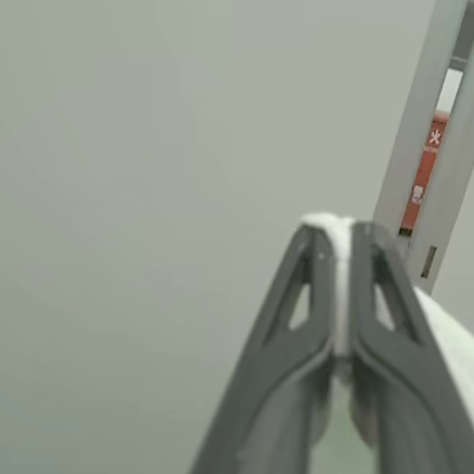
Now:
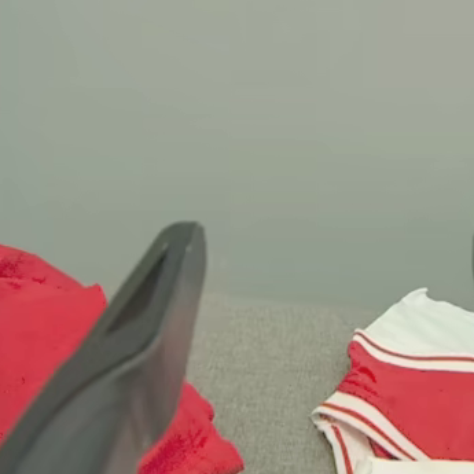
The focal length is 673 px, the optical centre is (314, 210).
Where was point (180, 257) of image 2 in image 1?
moved
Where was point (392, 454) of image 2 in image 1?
out of view
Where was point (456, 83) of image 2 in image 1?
[273, 224]
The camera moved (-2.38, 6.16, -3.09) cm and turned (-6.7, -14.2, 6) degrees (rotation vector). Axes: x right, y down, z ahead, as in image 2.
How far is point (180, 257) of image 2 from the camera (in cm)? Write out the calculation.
Same point in image 1: it moved, so can't triangulate
Estimated depth ≈ 9.6 cm
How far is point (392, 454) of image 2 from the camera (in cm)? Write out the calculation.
Same point in image 1: out of view, so can't triangulate
Estimated depth ≈ 30.8 cm
